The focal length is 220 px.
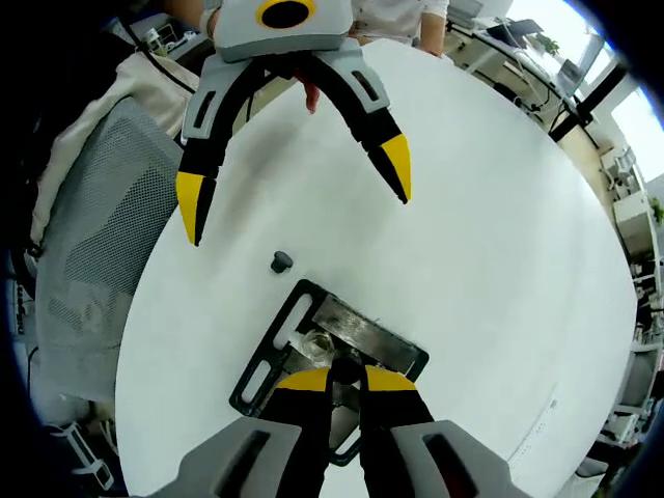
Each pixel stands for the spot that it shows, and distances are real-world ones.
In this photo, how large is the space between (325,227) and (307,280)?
5.2cm

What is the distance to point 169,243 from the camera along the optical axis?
0.650 feet

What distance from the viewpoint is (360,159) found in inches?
8.49

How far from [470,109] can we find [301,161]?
285 mm

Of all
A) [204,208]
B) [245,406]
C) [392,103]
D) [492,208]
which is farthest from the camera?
[392,103]

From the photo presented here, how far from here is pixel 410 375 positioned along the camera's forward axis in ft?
0.576

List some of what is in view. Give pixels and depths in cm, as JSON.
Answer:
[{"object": "dark stopper", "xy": [346, 366], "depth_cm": 12.0}]

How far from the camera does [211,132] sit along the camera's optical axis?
0.098m

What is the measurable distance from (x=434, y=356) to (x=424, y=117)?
288mm

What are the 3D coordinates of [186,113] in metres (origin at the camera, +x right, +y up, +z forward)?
(-0.099, 0.095, 0.088)

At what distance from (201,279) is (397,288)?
0.194 metres

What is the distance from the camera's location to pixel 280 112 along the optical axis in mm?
228

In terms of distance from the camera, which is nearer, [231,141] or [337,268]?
[337,268]

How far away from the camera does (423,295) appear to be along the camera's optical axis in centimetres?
19.3

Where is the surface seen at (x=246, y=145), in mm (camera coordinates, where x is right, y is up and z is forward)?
(-115, 142, 219)

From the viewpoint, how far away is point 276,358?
0.177 metres

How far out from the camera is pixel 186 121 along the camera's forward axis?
90 millimetres

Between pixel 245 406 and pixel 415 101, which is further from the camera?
pixel 415 101
